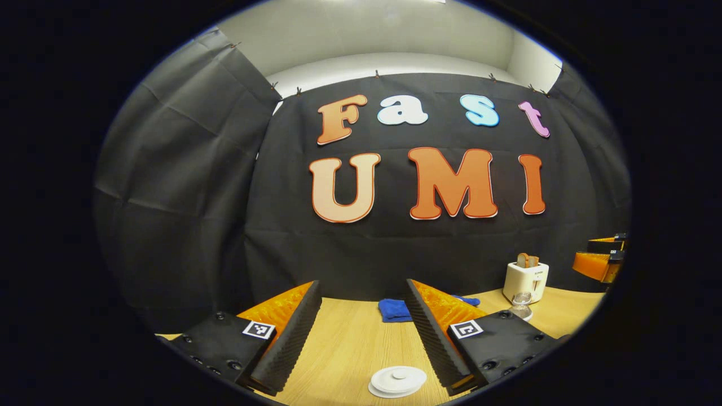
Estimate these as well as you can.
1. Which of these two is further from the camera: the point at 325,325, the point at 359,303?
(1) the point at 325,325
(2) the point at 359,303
2
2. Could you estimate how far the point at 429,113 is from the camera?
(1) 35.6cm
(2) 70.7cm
2
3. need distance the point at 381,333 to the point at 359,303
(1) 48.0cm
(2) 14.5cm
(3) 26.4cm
3
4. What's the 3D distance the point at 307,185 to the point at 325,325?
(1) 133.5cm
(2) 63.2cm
2
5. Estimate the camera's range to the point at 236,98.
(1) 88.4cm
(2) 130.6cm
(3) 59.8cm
3
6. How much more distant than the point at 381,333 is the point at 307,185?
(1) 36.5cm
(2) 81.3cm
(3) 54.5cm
1
